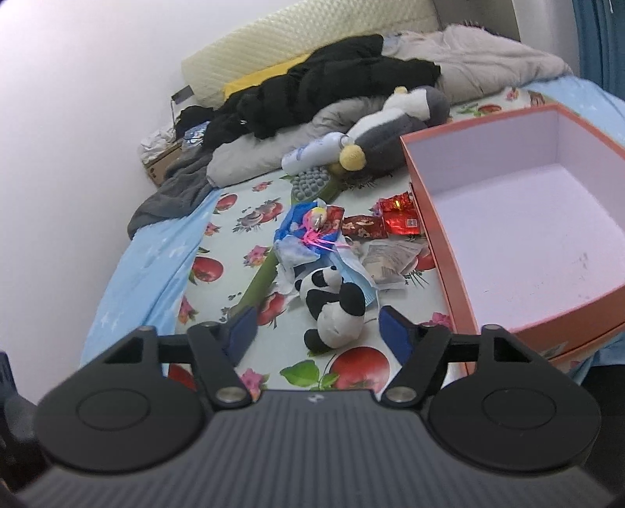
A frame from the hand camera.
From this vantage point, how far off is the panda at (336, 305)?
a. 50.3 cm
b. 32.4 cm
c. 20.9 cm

b

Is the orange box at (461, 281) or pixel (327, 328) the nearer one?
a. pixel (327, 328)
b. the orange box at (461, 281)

b

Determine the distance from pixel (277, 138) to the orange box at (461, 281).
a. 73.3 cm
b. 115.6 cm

a

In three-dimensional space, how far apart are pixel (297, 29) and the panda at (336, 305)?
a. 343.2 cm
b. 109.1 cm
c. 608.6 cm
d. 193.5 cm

d

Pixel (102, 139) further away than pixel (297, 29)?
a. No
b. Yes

a

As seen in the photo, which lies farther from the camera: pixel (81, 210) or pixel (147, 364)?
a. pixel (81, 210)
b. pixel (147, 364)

a

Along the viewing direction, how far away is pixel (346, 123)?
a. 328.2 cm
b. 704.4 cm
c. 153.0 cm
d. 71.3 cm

d

